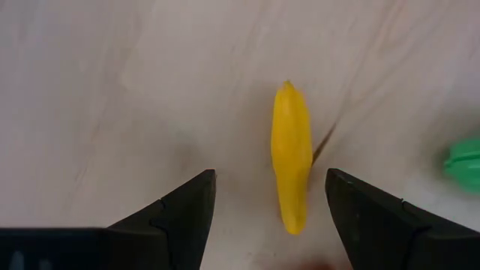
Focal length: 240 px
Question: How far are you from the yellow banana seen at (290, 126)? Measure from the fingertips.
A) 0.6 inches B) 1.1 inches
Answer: B

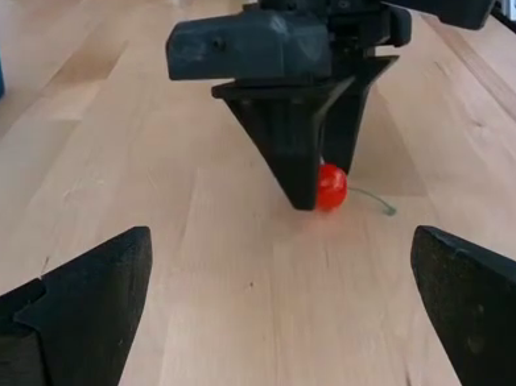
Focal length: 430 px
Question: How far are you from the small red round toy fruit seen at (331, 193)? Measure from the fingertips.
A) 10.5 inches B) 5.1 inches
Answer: B

